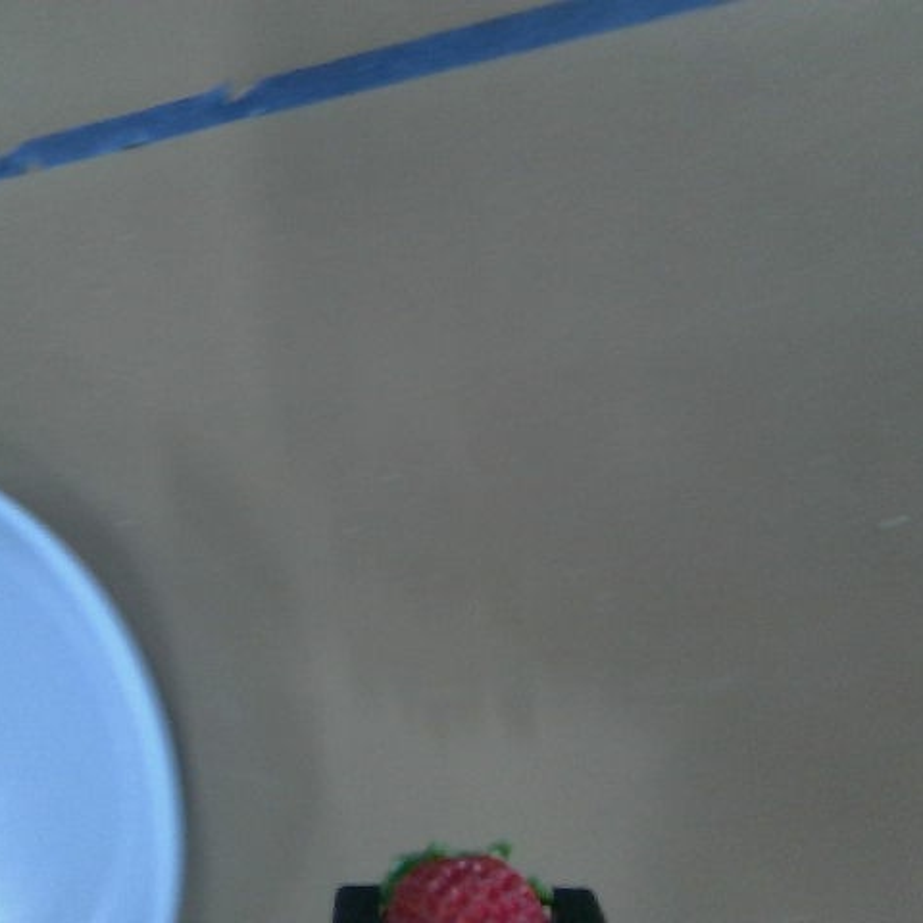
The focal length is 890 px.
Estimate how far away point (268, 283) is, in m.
0.238
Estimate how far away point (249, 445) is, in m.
0.239
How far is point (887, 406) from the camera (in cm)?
19.1
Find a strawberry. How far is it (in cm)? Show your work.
Location: (437, 885)
Opposite edges: (385, 883), (535, 883)
Apparent size = 535 - 385 = 150 px
True size ≈ 2.5 cm
Depth = focal length · true size / apparent size = 890 · 2.5 / 150 = 14.8 cm
